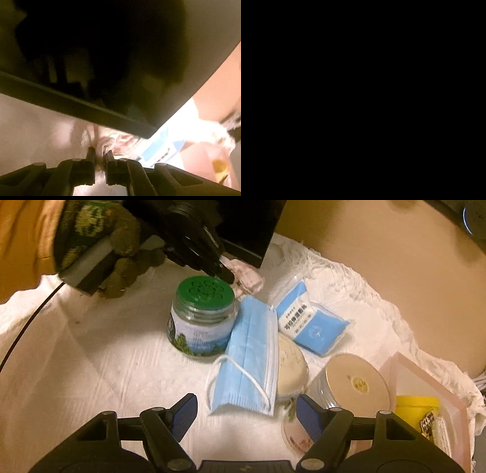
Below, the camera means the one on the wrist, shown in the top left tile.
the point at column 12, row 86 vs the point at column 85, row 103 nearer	The point at column 12, row 86.
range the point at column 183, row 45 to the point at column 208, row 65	4 centimetres.
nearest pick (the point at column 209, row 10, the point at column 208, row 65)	The point at column 209, row 10.
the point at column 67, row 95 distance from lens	13 centimetres.
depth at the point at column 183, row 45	12 centimetres.
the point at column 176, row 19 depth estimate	10 centimetres.
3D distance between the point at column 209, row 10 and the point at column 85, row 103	12 centimetres.
